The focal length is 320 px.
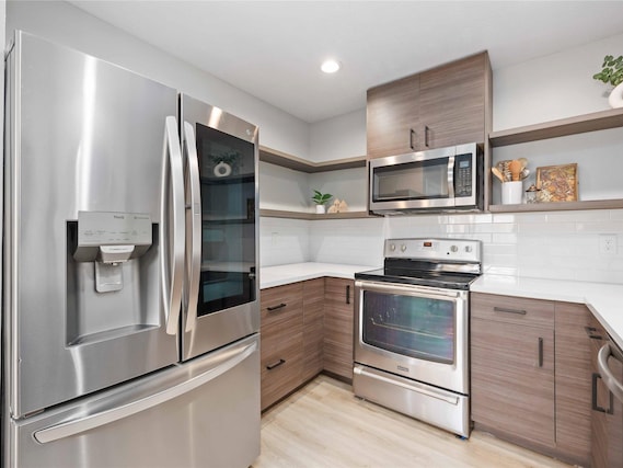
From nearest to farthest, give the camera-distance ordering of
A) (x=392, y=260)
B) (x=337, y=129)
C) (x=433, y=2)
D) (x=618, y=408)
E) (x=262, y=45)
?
(x=618, y=408), (x=433, y=2), (x=262, y=45), (x=392, y=260), (x=337, y=129)

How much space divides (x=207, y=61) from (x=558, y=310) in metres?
2.58

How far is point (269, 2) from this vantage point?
1.62 m

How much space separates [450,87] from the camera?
2.20 meters

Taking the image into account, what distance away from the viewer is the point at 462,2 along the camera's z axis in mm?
1644

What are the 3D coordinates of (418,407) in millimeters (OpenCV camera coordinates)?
(674, 1087, 1999)

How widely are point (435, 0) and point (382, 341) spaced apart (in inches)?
79.0

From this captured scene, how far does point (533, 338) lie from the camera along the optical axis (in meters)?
1.69

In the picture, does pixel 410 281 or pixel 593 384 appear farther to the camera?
pixel 410 281

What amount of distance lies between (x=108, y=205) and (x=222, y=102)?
1697 millimetres

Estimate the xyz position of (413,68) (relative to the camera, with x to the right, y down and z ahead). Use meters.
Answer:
(0.73, -1.19, 2.28)

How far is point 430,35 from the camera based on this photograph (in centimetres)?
191

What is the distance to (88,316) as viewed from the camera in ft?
3.32

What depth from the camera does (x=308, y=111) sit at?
9.96 feet

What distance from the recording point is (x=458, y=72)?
217 cm

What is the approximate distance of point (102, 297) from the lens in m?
1.05

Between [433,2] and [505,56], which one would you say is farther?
[505,56]

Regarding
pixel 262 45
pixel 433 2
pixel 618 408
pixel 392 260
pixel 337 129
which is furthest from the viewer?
pixel 337 129

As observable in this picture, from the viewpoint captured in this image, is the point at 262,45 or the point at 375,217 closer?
the point at 262,45

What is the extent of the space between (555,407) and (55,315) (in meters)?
2.22

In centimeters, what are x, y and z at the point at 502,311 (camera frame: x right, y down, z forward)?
(106, 43, 177)

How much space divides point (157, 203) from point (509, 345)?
190cm

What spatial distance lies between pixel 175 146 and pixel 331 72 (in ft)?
5.23
